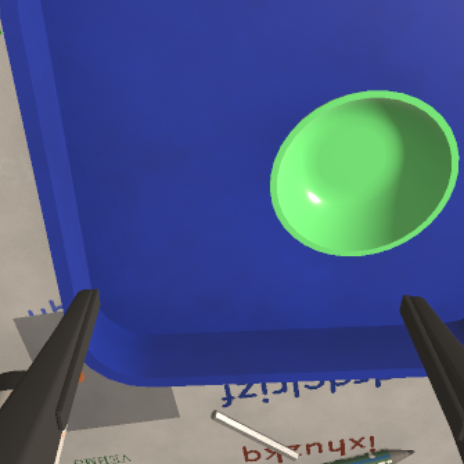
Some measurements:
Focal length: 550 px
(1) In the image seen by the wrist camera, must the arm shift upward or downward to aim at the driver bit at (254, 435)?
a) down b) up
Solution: a
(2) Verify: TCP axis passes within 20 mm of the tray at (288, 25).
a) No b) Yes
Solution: a
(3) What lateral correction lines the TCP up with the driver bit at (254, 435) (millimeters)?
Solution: 20 mm right.
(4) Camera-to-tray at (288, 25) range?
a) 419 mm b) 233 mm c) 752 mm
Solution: b
